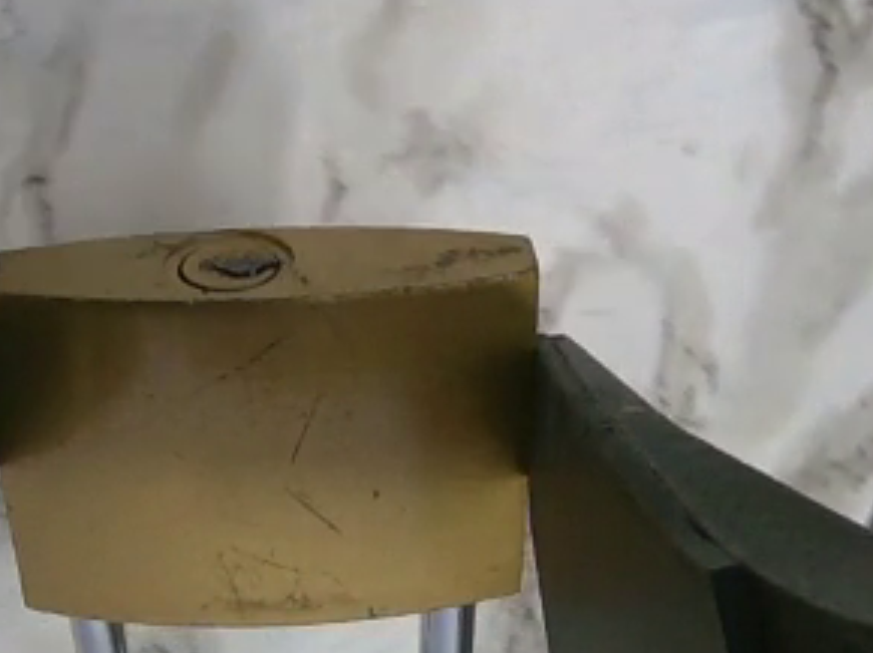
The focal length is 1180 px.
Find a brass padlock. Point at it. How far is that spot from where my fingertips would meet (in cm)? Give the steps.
Where the fingertips would meet: pixel (267, 362), depth ≈ 14.9 cm
Brass padlock: pixel (260, 425), depth ≈ 13.5 cm
Forward = object depth - fingertip depth = 13.5 - 14.9 = -1.4 cm
Right of the fingertips ≈ 0.0 cm
Down from the fingertips ≈ 0.5 cm
Straight-line distance = √(forward² + right² + down²) = √((-1.4)² + 0.0² + 0.5²) = 1.5 cm
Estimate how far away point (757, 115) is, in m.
0.22
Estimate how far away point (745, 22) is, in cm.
21.3
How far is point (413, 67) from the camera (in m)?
0.20
